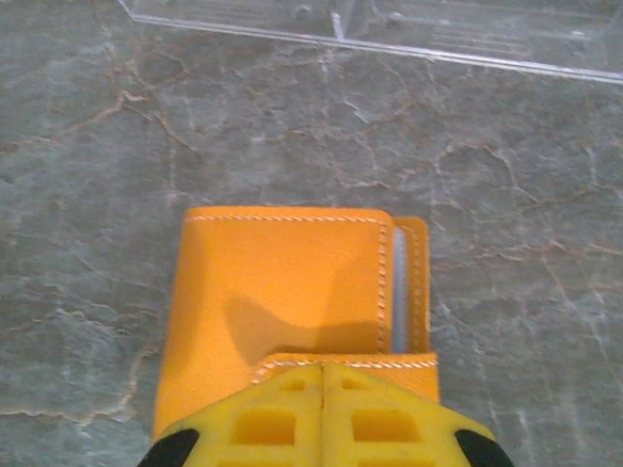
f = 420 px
> For this image, determine the depth of the spot at pixel <351, 352>.
(a) 2.8 in
(b) 4.3 in
(b)
> For this image, determine the depth of the card holder at <278, 296>.
(a) 4.6 in
(b) 2.9 in
(c) 1.8 in
(a)
> For this image, determine the depth of the spot at pixel <272, 15>.
(a) 11.0 in
(b) 6.5 in
(b)
> For this image, determine the depth of the spot at pixel <598, 106>.
(a) 5.1 in
(b) 10.6 in
(c) 22.0 in
(a)
> For this image, determine the depth of the spot at pixel <319, 99>.
(a) 2.1 in
(b) 4.3 in
(c) 6.1 in
(d) 3.0 in
(c)
> For this image, determine the depth of the spot at pixel <393, 312>.
(a) 4.5 in
(b) 21.6 in
(c) 9.8 in
(d) 47.5 in
(a)
